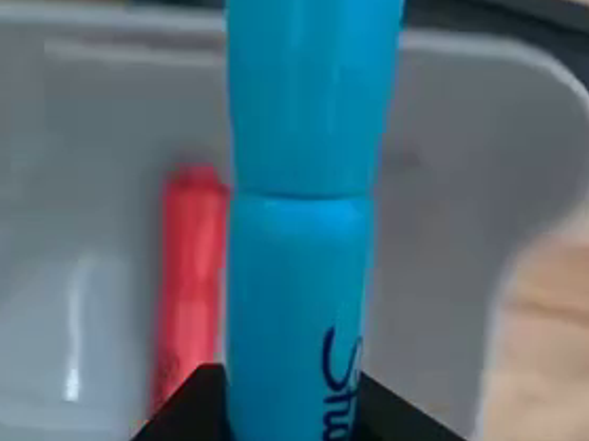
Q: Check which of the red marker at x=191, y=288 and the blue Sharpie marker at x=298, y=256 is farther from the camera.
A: red marker
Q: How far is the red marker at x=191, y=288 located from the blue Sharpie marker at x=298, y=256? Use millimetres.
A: 107
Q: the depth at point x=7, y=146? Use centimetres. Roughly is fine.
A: 17
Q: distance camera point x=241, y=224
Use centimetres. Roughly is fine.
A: 8
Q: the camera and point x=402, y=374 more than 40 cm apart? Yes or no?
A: no
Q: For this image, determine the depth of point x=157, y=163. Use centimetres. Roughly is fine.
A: 18
